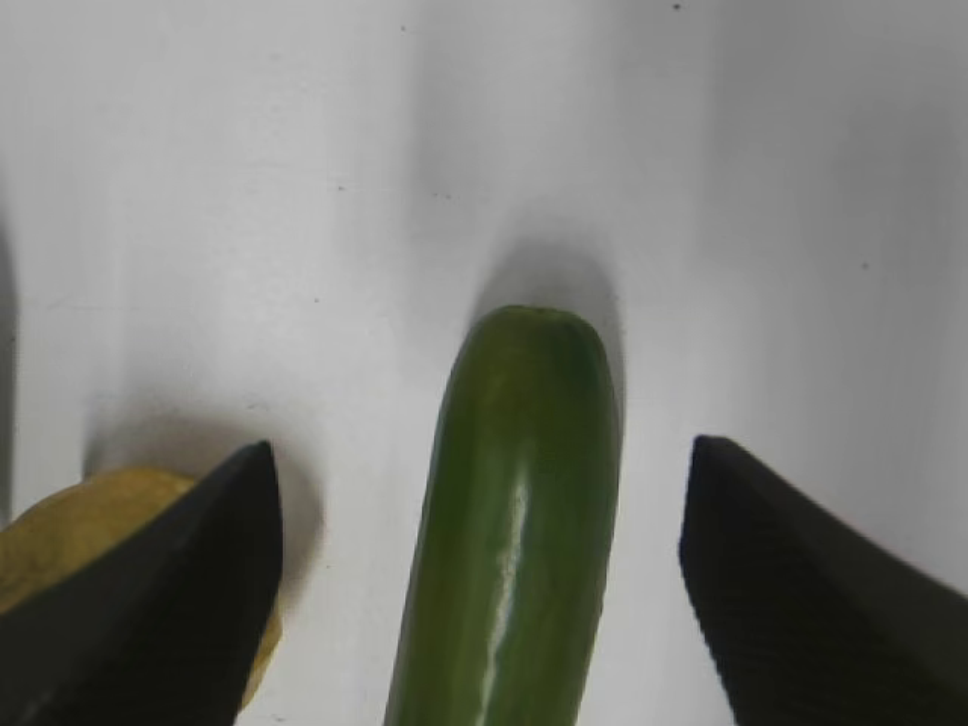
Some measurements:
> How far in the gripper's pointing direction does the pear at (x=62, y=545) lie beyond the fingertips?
3.9cm
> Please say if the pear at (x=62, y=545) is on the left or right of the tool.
left
